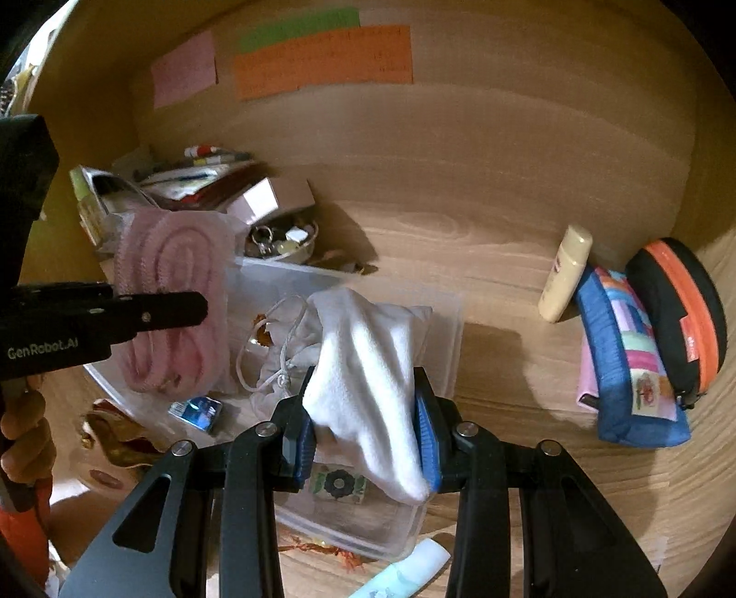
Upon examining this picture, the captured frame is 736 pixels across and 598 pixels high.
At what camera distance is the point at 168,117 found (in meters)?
0.28

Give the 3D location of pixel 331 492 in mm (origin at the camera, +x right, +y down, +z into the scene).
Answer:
(-21, 120, 155)

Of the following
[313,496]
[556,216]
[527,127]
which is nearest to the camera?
[313,496]

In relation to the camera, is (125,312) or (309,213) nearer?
(125,312)

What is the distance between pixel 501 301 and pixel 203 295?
0.911ft

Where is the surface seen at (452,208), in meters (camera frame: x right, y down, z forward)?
(0.091, -0.100, 0.271)

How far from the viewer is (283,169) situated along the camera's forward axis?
30.1 centimetres

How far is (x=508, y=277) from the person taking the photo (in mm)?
294

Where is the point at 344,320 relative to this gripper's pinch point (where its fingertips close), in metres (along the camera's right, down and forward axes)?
(-0.009, -0.031, -0.016)

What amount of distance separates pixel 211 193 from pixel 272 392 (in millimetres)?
226

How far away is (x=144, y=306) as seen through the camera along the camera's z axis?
3.82 inches

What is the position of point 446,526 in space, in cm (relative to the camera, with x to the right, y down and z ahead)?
(5.2, 13.8, 13.3)

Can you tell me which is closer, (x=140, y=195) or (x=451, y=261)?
(x=140, y=195)

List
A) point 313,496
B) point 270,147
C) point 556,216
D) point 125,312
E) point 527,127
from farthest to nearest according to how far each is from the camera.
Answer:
point 270,147
point 556,216
point 527,127
point 313,496
point 125,312

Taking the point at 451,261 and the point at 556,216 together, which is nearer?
the point at 556,216

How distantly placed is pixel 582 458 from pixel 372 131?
0.35m

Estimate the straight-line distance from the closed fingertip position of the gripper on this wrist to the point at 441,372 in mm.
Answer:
43

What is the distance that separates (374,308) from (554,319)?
0.23 metres

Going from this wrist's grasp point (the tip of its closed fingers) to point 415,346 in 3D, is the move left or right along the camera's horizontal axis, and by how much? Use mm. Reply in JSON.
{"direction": "right", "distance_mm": 21}

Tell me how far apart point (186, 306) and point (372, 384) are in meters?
0.10

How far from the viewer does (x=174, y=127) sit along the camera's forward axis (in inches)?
11.35

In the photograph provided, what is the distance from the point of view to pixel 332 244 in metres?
0.34

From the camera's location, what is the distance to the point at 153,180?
0.839ft

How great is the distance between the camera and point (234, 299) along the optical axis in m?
0.27

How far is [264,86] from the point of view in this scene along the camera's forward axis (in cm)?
23.2

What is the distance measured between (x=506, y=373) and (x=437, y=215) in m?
0.17

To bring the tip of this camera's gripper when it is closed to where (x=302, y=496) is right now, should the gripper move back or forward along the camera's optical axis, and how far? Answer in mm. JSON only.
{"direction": "forward", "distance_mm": 26}
